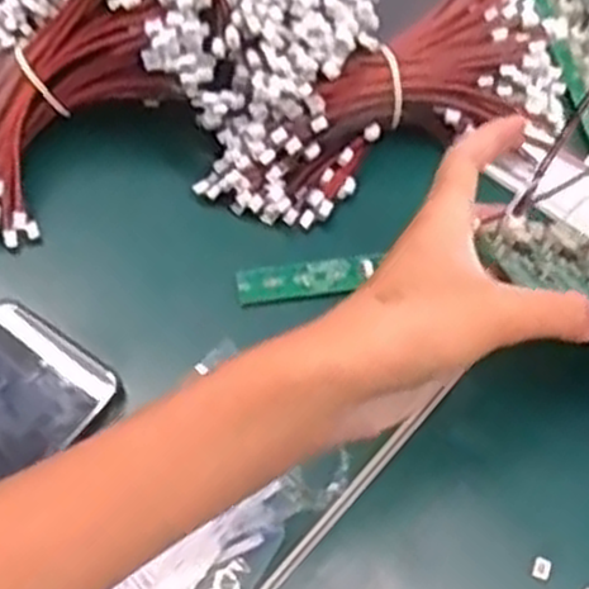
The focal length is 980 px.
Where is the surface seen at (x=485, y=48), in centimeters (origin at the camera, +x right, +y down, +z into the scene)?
(9.3, -11.8, 48.0)

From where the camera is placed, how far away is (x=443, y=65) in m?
0.475

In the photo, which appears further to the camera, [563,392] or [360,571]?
[563,392]

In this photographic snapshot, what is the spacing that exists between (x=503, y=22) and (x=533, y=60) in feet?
0.091

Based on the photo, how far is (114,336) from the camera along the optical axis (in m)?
0.439

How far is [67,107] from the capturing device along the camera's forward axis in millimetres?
468

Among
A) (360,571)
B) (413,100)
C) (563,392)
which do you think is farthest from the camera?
(413,100)

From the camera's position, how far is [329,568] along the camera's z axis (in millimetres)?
390

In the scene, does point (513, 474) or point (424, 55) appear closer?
point (513, 474)

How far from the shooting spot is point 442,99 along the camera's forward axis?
1.569ft

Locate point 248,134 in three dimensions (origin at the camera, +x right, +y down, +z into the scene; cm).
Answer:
(-2.1, -7.4, 46.8)

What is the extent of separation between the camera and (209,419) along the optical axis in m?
0.311

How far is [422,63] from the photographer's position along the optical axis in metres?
0.474

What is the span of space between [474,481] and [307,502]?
76 millimetres

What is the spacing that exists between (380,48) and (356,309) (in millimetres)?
196

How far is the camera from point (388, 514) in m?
0.403

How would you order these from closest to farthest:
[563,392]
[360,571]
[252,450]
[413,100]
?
[252,450] → [360,571] → [563,392] → [413,100]

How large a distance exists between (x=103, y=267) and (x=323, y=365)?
18.1cm

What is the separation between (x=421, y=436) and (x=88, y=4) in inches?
9.62

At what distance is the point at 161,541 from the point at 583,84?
0.336m

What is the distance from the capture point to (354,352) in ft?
1.034

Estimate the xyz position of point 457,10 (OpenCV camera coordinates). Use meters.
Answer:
(0.080, -0.138, 0.489)

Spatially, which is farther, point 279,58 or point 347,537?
point 279,58
